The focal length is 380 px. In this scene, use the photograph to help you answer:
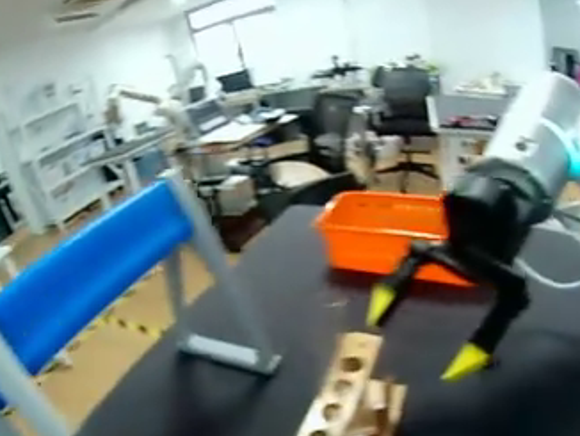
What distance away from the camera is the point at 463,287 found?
555mm

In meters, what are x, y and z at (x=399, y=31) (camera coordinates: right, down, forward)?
(1.481, -2.626, 4.575)

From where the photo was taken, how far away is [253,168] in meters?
2.875

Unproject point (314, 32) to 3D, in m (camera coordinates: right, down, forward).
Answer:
(0.391, -2.779, 5.129)

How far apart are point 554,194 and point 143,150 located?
124.85 inches

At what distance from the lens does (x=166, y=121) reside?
12.015 ft

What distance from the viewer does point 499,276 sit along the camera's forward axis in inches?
11.77

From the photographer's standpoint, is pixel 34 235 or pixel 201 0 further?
pixel 201 0

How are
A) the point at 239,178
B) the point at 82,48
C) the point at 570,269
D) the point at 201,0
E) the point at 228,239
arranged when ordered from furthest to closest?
the point at 201,0
the point at 82,48
the point at 239,178
the point at 228,239
the point at 570,269

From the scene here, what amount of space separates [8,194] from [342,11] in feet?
18.187

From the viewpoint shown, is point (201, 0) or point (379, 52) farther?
point (201, 0)

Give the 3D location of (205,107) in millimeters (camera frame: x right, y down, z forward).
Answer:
(-515, -727, 2321)

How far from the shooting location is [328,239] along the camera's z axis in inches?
24.97

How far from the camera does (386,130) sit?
2.871 m

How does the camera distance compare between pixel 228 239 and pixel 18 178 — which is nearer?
pixel 228 239

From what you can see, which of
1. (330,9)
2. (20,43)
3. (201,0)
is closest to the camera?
(20,43)

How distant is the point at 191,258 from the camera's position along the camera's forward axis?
2.489m

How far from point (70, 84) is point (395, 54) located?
427.3cm

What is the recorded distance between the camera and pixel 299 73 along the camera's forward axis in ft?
18.150

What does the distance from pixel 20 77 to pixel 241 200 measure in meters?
3.488

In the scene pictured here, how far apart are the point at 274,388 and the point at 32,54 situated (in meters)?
5.212

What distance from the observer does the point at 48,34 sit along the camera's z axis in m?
3.878

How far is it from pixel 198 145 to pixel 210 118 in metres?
0.251
